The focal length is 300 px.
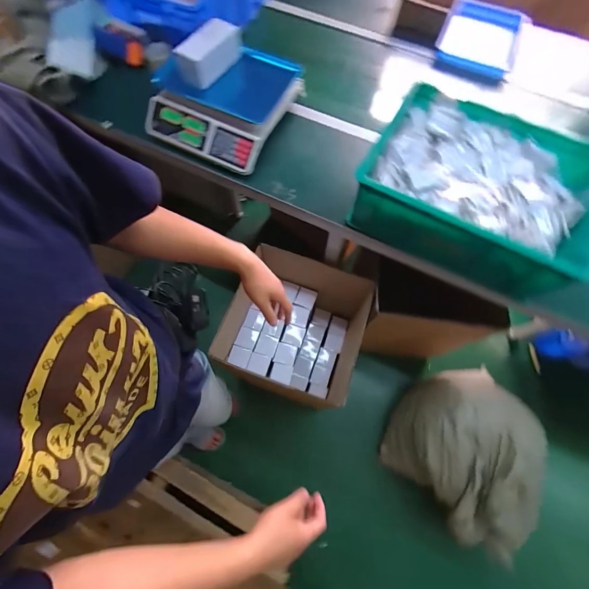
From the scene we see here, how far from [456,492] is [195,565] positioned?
994 millimetres

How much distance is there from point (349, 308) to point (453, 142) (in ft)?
2.214

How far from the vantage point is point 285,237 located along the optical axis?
1.703m

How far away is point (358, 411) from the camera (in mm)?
1345

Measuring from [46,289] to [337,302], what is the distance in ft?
3.469

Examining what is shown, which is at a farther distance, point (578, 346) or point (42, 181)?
point (578, 346)

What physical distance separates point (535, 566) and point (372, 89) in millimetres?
2516

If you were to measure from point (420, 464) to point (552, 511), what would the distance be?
1.316 metres

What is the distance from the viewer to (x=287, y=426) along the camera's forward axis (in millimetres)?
1358

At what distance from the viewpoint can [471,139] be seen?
72.3cm

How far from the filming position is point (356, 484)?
1245 millimetres

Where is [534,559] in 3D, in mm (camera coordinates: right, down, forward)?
(1299, 1438, 1640)

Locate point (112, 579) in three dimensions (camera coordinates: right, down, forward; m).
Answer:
(-0.203, 0.317, 0.336)

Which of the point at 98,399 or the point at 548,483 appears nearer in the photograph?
the point at 98,399

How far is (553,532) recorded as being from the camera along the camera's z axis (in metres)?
1.689

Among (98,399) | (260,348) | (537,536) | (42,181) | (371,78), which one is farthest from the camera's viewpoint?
(537,536)

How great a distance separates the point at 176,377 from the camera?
51.4 cm

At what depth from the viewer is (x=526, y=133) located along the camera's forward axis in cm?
69.9

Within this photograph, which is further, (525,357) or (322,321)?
(525,357)

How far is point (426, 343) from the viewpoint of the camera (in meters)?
1.153

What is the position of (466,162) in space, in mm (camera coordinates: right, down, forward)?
(417, -321, 733)

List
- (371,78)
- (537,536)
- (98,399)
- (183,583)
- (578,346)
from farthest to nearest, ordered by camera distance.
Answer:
(537,536) → (578,346) → (371,78) → (183,583) → (98,399)

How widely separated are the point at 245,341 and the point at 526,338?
134.3cm
